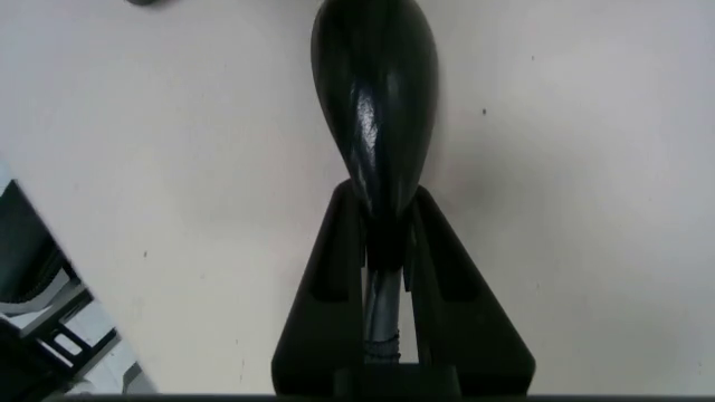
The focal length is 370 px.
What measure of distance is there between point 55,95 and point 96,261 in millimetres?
54

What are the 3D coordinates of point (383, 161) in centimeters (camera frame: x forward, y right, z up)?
(9.4, 0.8, 1.1)

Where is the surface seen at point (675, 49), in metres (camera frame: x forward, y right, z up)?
(0.114, 0.103, 0.049)

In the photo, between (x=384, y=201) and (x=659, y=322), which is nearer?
(x=384, y=201)

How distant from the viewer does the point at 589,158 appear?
0.119m

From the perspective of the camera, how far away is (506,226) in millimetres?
122

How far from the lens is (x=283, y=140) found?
0.114 meters

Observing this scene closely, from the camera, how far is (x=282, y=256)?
0.398 feet

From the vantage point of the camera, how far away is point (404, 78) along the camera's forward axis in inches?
3.55

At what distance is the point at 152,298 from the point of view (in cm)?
12.3

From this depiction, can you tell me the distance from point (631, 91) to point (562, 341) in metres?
0.090

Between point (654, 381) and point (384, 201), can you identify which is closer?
point (384, 201)

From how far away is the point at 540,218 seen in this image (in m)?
0.122

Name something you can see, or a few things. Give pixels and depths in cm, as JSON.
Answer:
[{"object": "spoon", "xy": [374, 101], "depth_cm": 9.1}]

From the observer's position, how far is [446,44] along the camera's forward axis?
0.365 ft

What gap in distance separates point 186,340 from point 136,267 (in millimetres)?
30

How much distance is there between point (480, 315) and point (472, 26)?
86 millimetres
